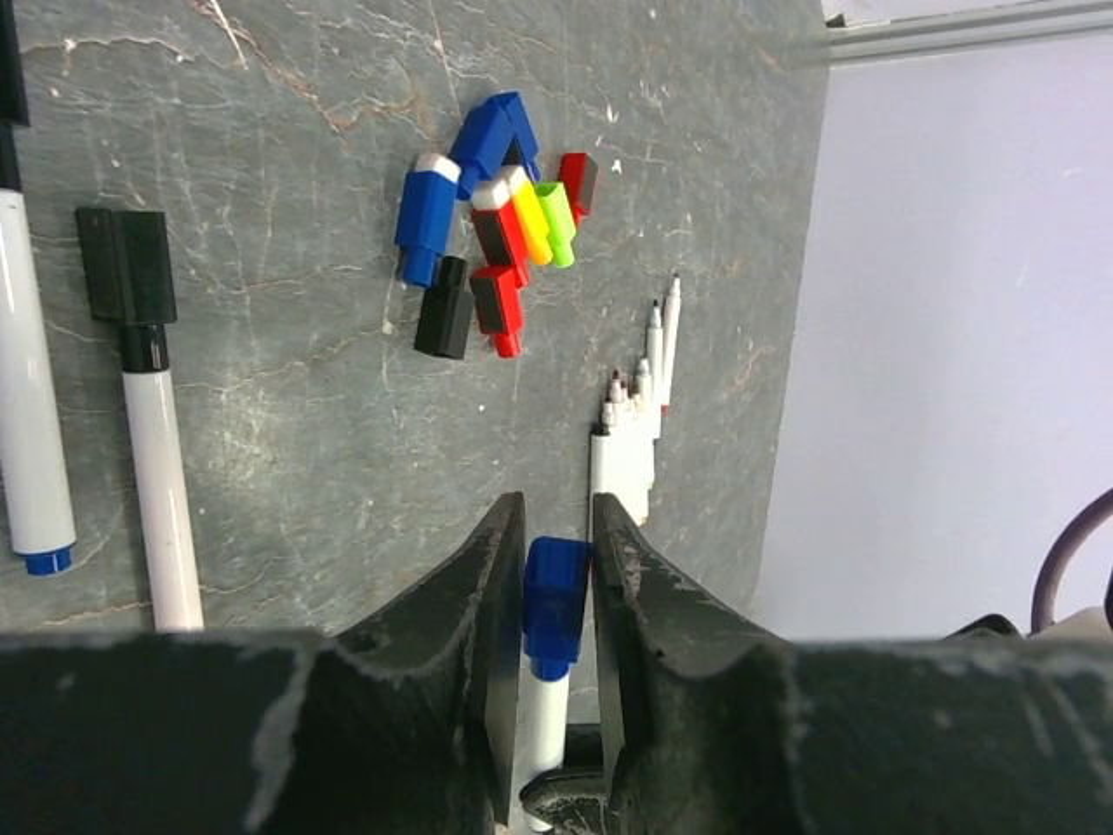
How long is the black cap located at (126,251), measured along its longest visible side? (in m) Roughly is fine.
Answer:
0.02
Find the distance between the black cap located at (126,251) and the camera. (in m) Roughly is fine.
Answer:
0.13
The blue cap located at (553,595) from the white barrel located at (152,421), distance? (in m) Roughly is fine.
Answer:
0.09
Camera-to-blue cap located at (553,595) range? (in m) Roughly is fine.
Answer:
0.13
